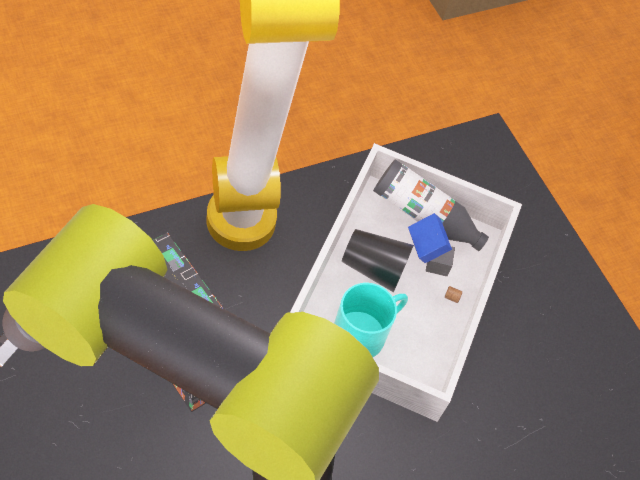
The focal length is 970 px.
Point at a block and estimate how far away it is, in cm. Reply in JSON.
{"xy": [441, 264], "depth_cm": 153.3}
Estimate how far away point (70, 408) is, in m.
1.36
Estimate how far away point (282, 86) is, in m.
1.14
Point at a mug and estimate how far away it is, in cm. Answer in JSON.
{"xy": [369, 314], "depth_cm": 150.0}
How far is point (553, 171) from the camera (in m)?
2.61
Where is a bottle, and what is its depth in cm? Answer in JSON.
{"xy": [427, 203], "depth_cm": 154.7}
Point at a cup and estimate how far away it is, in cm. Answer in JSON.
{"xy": [377, 257], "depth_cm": 148.0}
